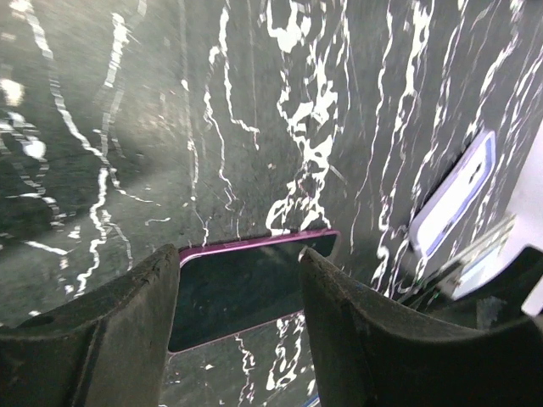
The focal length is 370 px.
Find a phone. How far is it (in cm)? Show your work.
Pixel: (439, 216)
Endpoints: (414, 248), (495, 142)
Size in the image = √((495 - 414)² + (248 - 142)²) = 133 px
Real size ≈ 15.8 cm
Distance from the camera = focal length × real size / size in the image = 370 × 15.8 / 133 = 44.0 cm
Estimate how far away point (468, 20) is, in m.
0.298
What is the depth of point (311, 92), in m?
0.220
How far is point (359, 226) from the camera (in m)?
0.322
